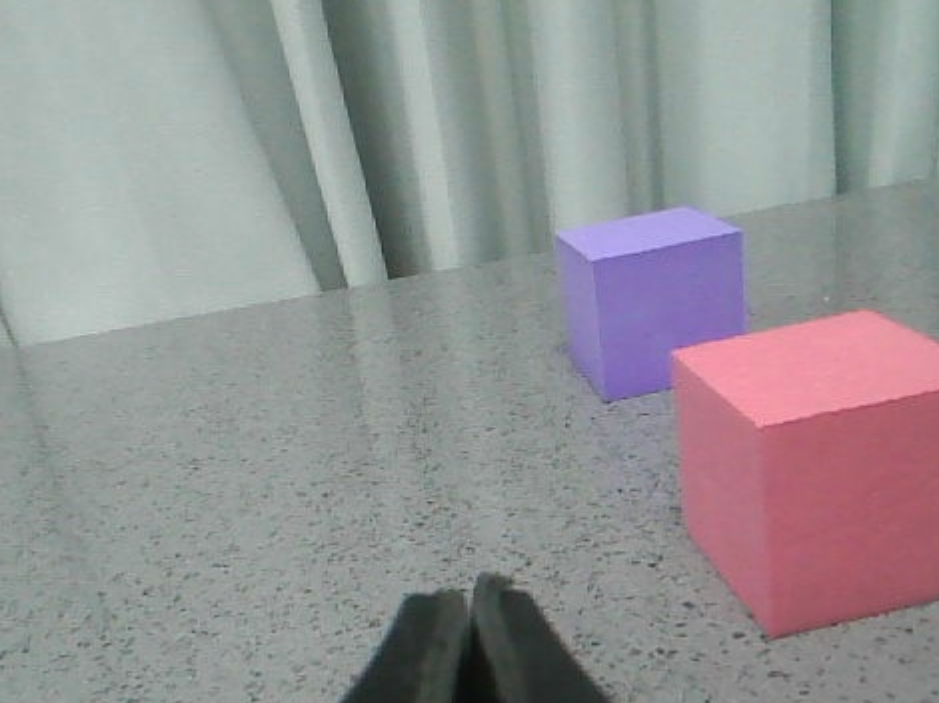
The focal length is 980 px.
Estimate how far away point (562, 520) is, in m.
0.314
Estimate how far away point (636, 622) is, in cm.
25.8
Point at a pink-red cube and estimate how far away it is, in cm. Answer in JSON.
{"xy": [844, 476], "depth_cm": 22.9}
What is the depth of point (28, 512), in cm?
38.9
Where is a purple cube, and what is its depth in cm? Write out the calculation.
Pixel: (648, 298)
Endpoints: (566, 319), (743, 285)
Size in the image = √((743 - 566)² + (319 - 285)²) = 180 px
Actual size ≈ 7.7 cm
Depth = focal length · actual size / size in the image = 980 · 7.7 / 180 = 41.9 cm
